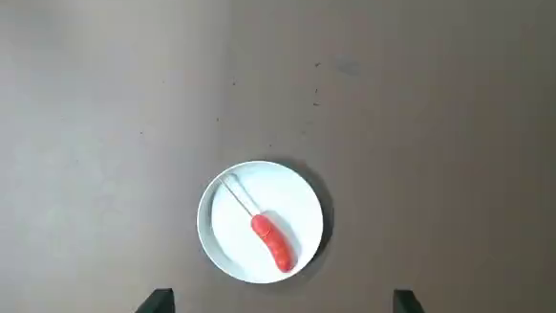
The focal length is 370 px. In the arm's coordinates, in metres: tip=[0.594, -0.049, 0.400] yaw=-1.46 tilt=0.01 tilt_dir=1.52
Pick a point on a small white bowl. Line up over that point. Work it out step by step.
Small white bowl: pixel (281, 194)
Where the gripper would land: (305, 170)
Gap right in the image: about -0.036 m
Gap up in the image: about -0.035 m
Image right, in the arm's axes = (cos(yaw), sin(yaw)) = (cos(-1.46), sin(-1.46)) = (0.111, -0.994)
Image up, in the arm's axes = (-sin(yaw), cos(yaw)) = (0.994, 0.111)
Move = gap right * image right + gap up * image up = -0.036 * (0.111, -0.994) + (-0.035) * (0.994, 0.111) = (-0.039, 0.032) m
Goal = tip + move = (0.594, -0.049) + (-0.039, 0.032) = (0.555, -0.017) m
Distance to move = sqrt((-0.039)^2 + 0.032^2) = 0.050 m
Already lined up (within 0.02 m)? 0.050 >= 0.02, so no
